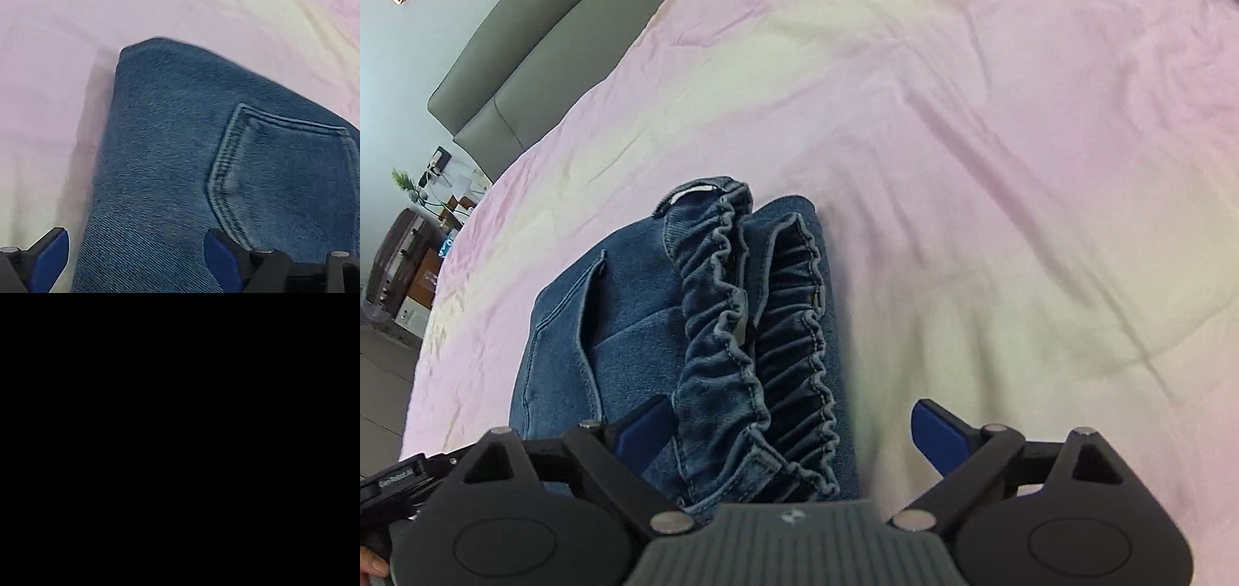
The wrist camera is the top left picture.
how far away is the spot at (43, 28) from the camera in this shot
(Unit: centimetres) about 22.6 centimetres
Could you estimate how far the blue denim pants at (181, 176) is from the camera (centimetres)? about 16.1 centimetres
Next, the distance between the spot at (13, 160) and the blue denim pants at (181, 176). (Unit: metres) about 0.088 metres
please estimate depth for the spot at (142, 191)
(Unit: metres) about 0.154 metres
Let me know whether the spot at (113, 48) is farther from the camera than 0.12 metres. yes
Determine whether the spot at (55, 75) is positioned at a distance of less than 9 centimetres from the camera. no
